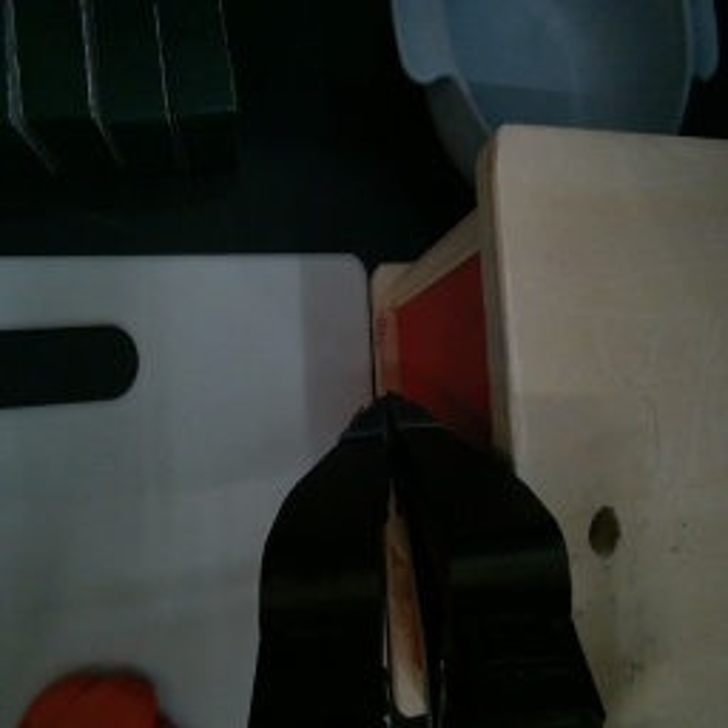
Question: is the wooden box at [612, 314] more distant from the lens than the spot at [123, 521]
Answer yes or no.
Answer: No

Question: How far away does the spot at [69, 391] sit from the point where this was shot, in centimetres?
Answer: 17.4 centimetres

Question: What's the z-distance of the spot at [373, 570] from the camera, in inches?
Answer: 2.8 inches

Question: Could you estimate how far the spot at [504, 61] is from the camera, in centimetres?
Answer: 23.4 centimetres

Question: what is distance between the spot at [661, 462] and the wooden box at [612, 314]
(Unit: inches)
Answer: 1.2 inches

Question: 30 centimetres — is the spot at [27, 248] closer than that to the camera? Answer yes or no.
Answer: Yes

